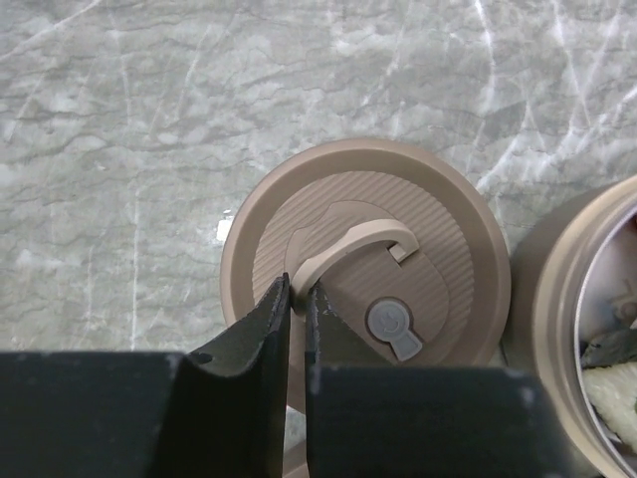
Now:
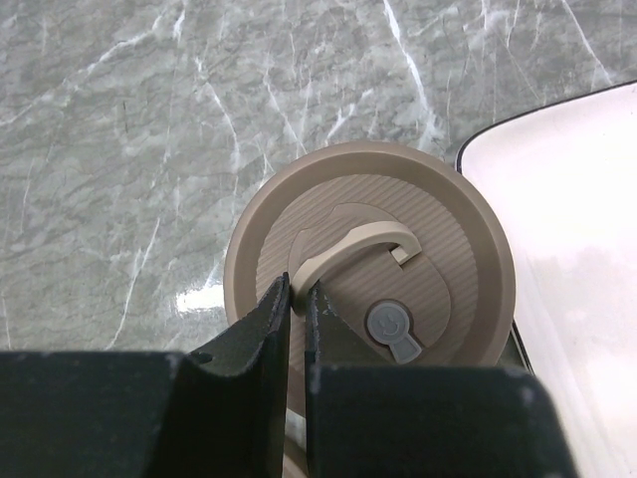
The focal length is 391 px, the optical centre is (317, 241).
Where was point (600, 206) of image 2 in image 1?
out of view
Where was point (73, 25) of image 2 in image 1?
out of view
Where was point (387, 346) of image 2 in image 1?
moved
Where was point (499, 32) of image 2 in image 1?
out of view
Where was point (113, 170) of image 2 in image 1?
[315, 68]
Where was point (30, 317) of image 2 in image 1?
[167, 233]
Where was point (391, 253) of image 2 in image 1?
moved
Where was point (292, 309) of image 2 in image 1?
on the gripper
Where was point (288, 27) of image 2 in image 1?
out of view
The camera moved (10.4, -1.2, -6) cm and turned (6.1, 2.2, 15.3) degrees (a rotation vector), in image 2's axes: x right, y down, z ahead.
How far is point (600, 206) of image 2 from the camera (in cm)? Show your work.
In image 1: out of view, so can't triangulate
Estimated depth ≈ 21.4 cm
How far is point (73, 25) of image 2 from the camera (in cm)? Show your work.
In image 1: out of view, so can't triangulate
Estimated depth ≈ 26.7 cm
